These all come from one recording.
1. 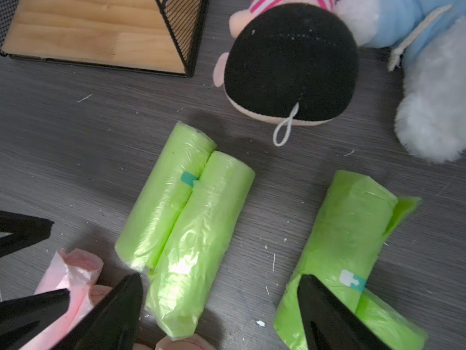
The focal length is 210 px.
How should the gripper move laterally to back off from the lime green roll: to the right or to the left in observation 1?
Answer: left
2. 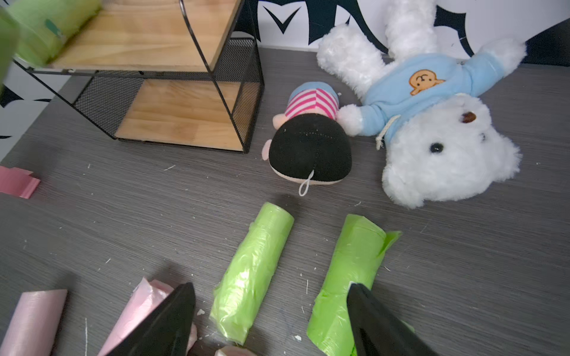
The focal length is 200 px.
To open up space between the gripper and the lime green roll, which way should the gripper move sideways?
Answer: right
